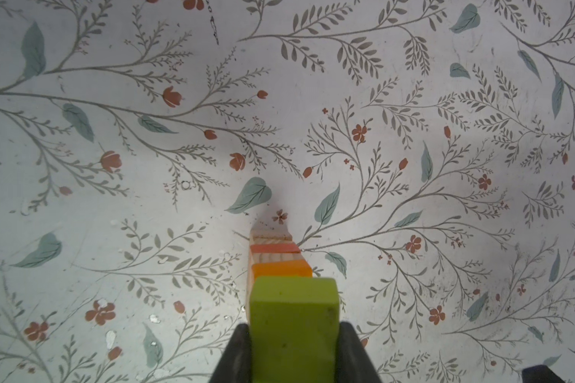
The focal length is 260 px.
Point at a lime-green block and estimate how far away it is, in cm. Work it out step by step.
Location: (293, 304)
Endpoints: (250, 332), (337, 336)
Size in pixels = √((337 - 250)² + (336 - 332)²) = 87 px
Actual size ≈ 2.8 cm
Depth = focal length × actual size / size in pixels = 260 × 2.8 / 87 = 8.4 cm
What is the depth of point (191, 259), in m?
0.181
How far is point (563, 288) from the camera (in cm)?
29.2
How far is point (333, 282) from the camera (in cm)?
9.3
